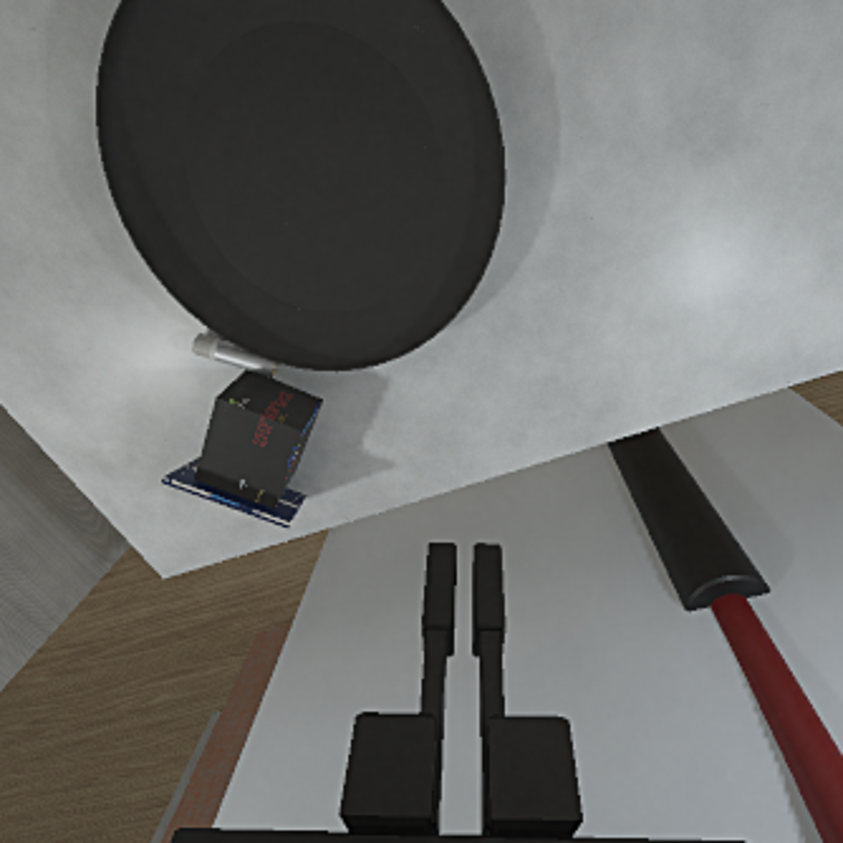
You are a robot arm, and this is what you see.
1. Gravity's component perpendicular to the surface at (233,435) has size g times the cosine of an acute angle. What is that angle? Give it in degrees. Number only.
0
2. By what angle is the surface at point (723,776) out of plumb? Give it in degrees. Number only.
0
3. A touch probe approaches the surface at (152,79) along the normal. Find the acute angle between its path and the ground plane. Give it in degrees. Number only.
69
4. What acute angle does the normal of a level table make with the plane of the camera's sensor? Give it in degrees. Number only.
61
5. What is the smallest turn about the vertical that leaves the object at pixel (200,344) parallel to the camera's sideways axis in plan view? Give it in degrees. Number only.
16
